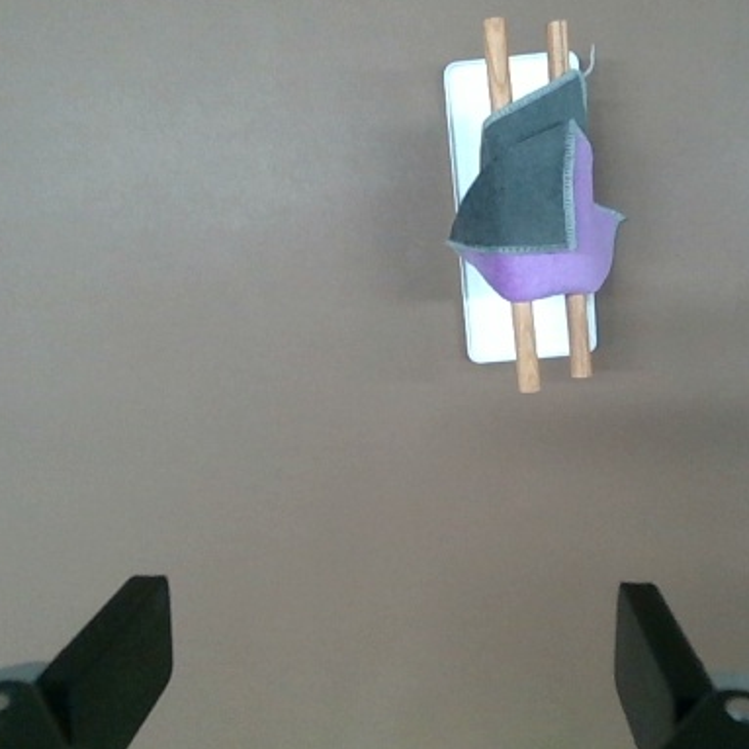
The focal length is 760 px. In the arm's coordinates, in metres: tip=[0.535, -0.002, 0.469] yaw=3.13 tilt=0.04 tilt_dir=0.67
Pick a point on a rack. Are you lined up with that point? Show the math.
Rack: at (525, 341)
Going straight down, the gripper lands at: (448, 350)
Offset right in the image ≈ 0.055 m
Offset up in the image ≈ 0.022 m
Image right, in the arm's axes = (cos(yaw), sin(yaw)) = (cos(3.13), sin(3.13)) = (-1.000, 0.012)
Image up, in the arm's axes = (-sin(yaw), cos(yaw)) = (-0.012, -1.000)
Move = offset right × image right + offset up × image up = 0.055 × (-1.000, 0.012) + 0.022 × (-0.012, -1.000) = (-0.055, -0.021) m
Target = tip + move = (0.535, -0.002) + (-0.055, -0.021) = (0.480, -0.023) m
Length of the move = √((-0.055)² + (-0.021)²) = 0.059 m
Lined up (within 0.02 m)? 0.059 ≥ 0.02, so no
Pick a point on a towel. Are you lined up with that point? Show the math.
Towel: at (532, 192)
Going straight down, the gripper lands at: (448, 350)
Offset right in the image ≈ 0.059 m
Offset up in the image ≈ 0.117 m
Image right, in the arm's axes = (cos(yaw), sin(yaw)) = (cos(3.13), sin(3.13)) = (-1.000, 0.012)
Image up, in the arm's axes = (-sin(yaw), cos(yaw)) = (-0.012, -1.000)
Move = offset right × image right + offset up × image up = 0.059 × (-1.000, 0.012) + 0.117 × (-0.012, -1.000) = (-0.060, -0.116) m
Target = tip + move = (0.535, -0.002) + (-0.060, -0.116) = (0.475, -0.118) m
Length of the move = √((-0.060)² + (-0.116)²) = 0.131 m
Lined up (within 0.02 m)? 0.131 ≥ 0.02, so no
